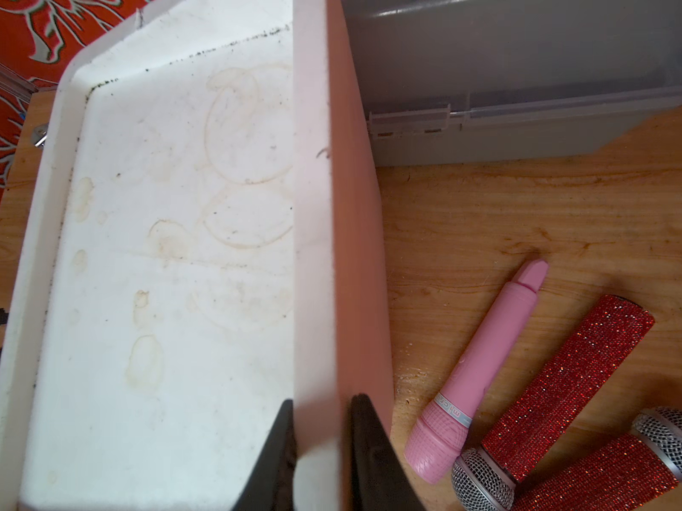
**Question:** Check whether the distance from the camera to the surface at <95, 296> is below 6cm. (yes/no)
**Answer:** No.

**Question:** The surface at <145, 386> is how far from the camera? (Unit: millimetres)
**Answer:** It's roughly 129mm from the lens.

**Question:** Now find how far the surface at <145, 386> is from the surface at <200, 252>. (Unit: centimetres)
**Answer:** ~6.3cm

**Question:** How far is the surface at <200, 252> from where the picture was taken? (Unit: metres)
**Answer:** It's roughly 0.134m from the lens.

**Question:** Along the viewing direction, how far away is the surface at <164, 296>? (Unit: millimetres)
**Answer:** About 135mm.

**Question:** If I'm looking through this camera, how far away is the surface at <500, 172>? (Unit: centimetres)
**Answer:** 34.8cm.

